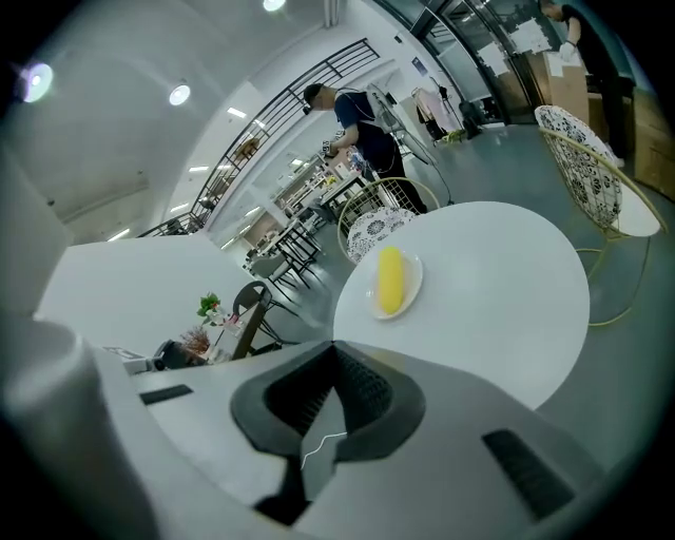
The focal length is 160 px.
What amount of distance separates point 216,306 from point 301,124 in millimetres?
4672

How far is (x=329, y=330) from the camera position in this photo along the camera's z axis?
1.358 metres

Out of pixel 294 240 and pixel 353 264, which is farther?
pixel 294 240

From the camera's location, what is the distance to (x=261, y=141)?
371.7 centimetres

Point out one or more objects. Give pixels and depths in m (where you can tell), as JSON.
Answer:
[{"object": "corn", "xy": [390, 280], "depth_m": 0.304}, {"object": "table", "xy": [496, 290]}]

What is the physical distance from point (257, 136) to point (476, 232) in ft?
18.265

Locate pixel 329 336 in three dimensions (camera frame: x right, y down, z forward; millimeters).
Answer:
(-56, 615, 1301)

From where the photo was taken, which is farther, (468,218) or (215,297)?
(215,297)

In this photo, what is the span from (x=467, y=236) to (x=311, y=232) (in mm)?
4253

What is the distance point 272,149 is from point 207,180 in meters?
2.469

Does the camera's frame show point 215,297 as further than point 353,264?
No

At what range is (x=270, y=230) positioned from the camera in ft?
8.858

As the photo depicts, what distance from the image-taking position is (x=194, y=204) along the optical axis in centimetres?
419.7

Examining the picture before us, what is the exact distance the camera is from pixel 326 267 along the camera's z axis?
7.761 feet

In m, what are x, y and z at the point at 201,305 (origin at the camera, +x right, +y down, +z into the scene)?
(-0.974, 0.290, 0.941)

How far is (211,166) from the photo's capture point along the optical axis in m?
3.736

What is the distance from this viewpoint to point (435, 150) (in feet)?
9.986

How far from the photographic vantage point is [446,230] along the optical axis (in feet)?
1.100
